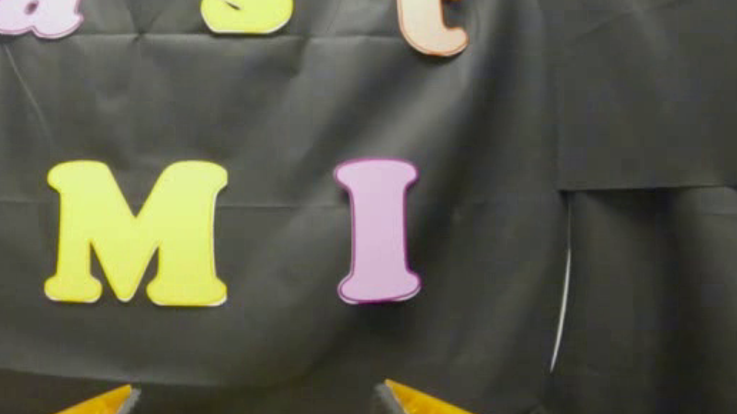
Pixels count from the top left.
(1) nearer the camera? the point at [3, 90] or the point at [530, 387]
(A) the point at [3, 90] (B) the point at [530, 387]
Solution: (A)
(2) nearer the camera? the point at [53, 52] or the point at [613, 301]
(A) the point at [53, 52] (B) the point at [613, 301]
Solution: (A)
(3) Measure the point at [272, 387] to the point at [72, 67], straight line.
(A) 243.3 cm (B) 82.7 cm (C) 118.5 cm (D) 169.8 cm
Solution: (B)
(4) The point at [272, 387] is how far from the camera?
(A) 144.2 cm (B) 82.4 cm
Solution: (B)
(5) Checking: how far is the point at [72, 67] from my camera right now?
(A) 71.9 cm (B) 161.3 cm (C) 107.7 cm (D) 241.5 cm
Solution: (A)
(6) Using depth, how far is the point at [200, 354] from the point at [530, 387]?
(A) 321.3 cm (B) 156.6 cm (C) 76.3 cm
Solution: (C)
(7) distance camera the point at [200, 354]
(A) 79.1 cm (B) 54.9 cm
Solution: (A)
